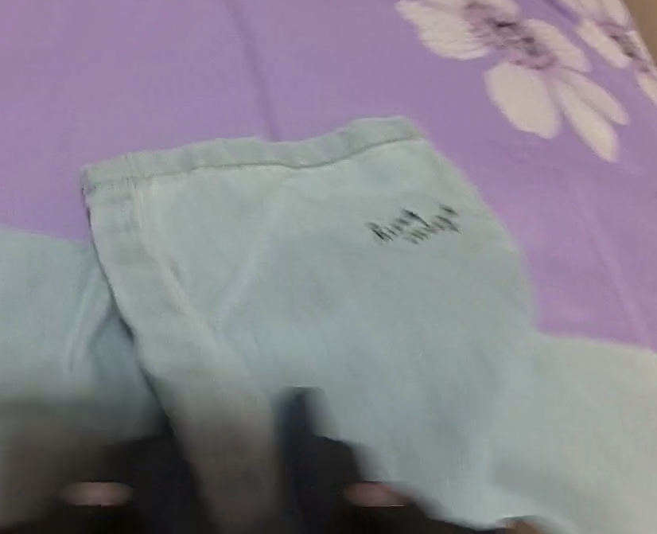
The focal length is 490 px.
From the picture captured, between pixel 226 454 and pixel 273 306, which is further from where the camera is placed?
pixel 273 306

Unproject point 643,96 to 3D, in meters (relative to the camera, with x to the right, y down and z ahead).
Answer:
(0.348, -0.179, 0.427)

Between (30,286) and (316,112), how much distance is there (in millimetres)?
138

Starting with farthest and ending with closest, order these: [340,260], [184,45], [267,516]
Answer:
1. [184,45]
2. [340,260]
3. [267,516]

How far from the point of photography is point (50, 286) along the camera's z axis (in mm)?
123

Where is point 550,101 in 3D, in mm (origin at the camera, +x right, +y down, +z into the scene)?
(160, -114, 308)

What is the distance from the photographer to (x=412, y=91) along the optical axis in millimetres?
245

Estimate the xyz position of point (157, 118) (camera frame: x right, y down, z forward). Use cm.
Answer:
(-6.4, -5.8, 17.5)

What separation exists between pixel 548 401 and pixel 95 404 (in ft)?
0.500

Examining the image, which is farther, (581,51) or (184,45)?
(581,51)

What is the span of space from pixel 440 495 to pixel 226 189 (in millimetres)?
118

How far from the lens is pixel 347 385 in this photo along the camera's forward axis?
5.34 inches

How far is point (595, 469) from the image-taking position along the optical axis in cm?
15.8

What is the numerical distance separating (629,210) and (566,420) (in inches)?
6.82

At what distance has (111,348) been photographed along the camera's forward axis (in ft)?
0.392

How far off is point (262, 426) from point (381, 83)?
185 millimetres

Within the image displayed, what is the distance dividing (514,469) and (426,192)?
0.359 ft

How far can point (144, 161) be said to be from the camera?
0.159 m

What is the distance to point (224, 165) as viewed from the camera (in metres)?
0.168

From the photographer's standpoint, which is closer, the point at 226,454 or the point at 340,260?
the point at 226,454

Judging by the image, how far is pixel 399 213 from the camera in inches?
7.18

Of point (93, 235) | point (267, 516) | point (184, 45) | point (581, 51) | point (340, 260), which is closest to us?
point (267, 516)

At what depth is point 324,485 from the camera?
0.086 meters
